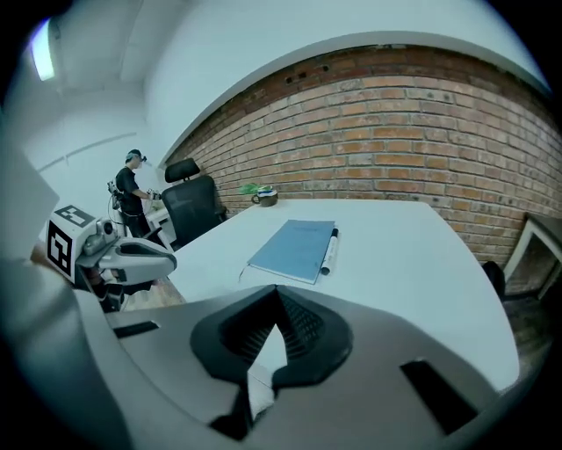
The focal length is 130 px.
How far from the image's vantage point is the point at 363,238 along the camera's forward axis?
283 millimetres

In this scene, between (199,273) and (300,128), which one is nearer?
(199,273)

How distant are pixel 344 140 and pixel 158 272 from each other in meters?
0.752

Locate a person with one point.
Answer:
[133, 198]

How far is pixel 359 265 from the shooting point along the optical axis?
0.218 metres

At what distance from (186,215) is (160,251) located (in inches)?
45.77

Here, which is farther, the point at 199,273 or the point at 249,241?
the point at 249,241

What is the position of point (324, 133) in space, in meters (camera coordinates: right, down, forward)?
(0.222, -0.428, 0.558)

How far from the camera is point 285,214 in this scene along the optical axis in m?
0.518

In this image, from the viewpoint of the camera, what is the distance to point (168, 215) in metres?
1.352

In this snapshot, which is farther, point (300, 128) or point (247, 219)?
point (300, 128)

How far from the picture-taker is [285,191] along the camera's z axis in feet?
2.688

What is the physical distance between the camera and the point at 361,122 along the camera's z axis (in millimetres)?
451

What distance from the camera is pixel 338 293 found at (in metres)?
0.180

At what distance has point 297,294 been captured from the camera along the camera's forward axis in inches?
3.54

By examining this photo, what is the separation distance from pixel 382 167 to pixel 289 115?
0.533m

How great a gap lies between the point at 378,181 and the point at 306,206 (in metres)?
0.368

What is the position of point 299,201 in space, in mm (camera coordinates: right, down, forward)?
(97, -95, 630)
